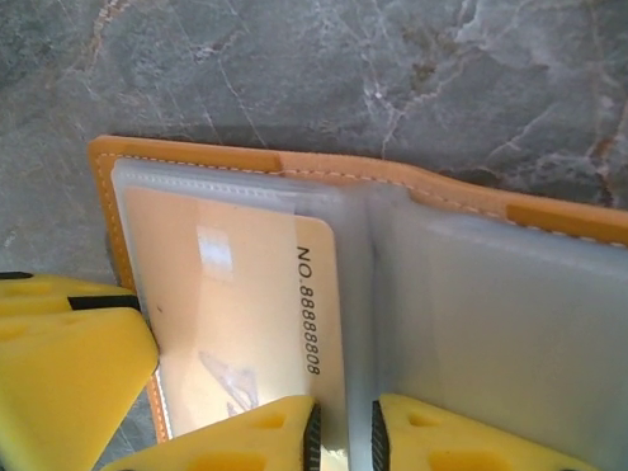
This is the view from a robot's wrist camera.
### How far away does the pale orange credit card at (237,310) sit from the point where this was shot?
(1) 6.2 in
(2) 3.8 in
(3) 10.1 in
2

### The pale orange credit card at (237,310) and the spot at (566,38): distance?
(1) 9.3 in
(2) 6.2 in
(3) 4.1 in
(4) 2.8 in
4

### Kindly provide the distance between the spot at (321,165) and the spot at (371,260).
0.8 in

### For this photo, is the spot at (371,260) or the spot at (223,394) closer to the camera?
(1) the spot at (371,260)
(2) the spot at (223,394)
1

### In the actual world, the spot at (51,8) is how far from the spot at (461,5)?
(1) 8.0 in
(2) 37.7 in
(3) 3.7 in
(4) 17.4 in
3

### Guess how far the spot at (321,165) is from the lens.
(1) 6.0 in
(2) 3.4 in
2

